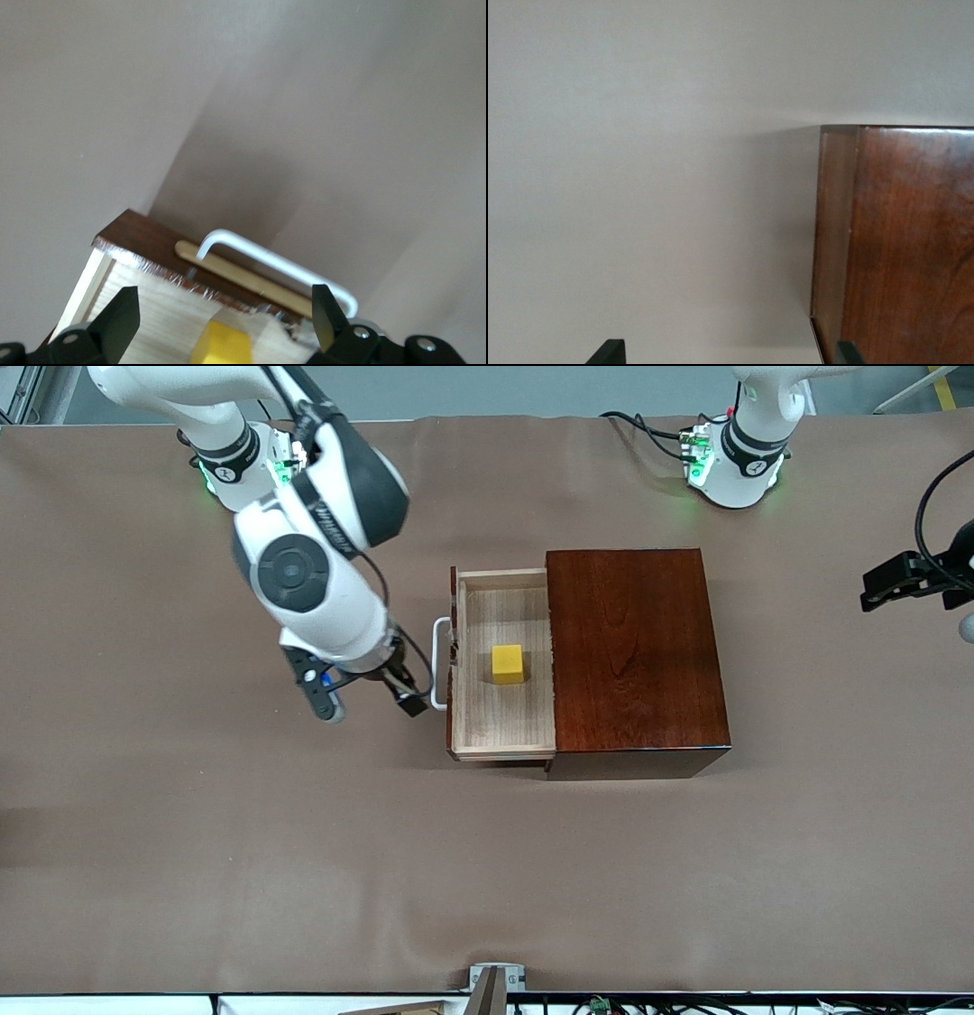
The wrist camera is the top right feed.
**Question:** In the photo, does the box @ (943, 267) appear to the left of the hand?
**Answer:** no

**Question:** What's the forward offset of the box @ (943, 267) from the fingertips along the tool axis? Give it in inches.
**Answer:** Approximately 9.5 inches.

